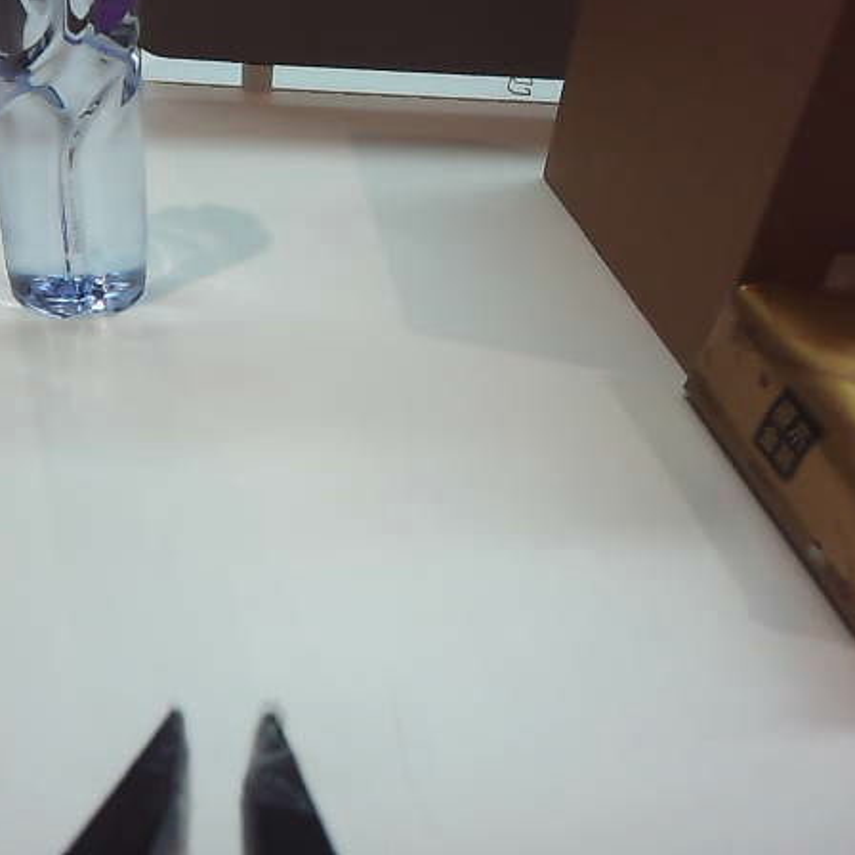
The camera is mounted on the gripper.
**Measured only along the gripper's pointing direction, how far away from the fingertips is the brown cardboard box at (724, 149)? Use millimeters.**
305

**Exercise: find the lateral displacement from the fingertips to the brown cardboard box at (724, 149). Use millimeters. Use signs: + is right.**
180

